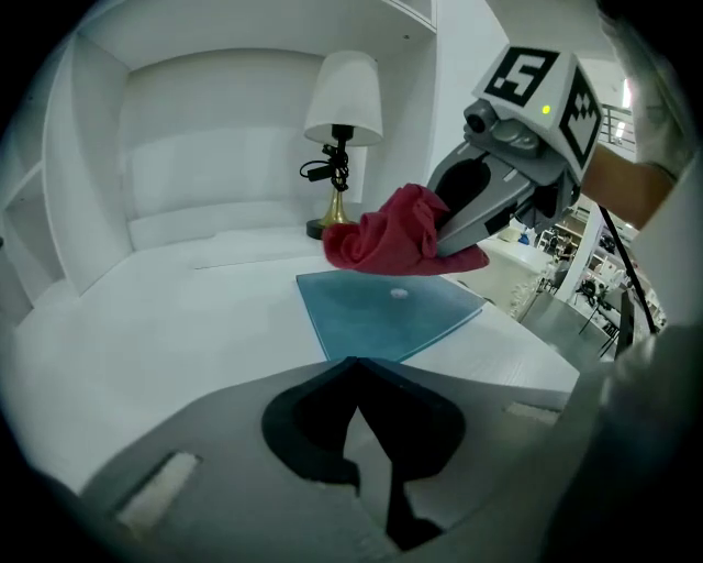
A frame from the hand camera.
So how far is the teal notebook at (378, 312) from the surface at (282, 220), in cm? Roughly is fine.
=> around 37 cm
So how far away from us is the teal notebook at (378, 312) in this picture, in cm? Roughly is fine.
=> around 16 cm
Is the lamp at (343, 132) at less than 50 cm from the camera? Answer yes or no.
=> yes
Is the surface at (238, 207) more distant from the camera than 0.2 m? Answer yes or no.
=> yes
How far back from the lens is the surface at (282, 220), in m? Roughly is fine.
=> around 0.40 m
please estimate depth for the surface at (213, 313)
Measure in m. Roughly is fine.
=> around 0.13 m
